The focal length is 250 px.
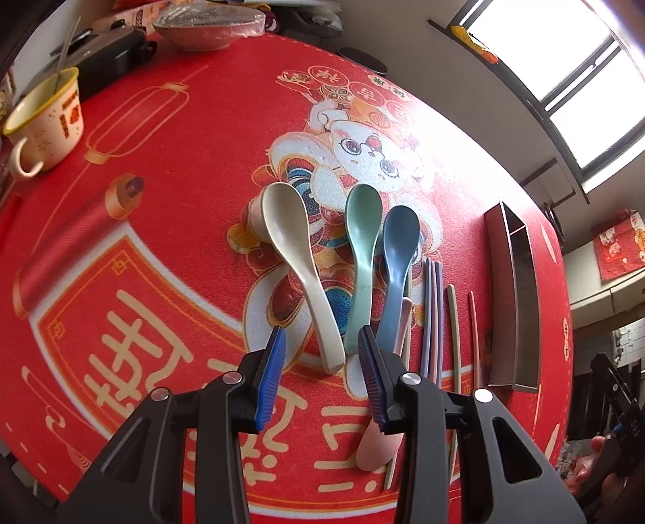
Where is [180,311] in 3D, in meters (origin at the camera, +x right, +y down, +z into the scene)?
(-0.096, 0.030, 0.149)

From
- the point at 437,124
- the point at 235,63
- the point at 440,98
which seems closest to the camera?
the point at 235,63

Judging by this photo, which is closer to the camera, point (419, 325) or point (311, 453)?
point (311, 453)

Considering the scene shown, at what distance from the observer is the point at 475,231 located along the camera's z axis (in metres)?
0.305

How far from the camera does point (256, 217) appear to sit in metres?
0.192

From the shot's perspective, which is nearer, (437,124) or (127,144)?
(127,144)

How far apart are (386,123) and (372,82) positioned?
156 millimetres

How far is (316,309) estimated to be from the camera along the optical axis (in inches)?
6.51

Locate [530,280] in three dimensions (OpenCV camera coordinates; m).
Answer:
(0.326, 0.019, 0.283)

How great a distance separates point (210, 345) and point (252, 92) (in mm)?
293

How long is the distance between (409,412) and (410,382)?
1.2cm

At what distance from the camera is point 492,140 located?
978 mm

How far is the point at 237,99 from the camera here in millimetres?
238

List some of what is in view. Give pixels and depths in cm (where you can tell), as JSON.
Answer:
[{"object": "pink spoon", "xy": [379, 443], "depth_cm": 14.5}, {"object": "cream spoon", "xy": [300, 265], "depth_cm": 17.6}, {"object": "green spoon", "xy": [363, 250], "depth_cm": 20.1}, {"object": "blue spoon", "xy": [397, 258], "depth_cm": 21.4}, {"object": "yellow-rimmed mug", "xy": [44, 120]}, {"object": "covered bowl", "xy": [210, 30]}]

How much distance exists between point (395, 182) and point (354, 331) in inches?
7.38

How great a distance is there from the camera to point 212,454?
0.144 feet

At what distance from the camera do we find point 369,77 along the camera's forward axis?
0.382 metres

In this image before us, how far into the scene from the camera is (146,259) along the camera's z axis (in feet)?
0.493
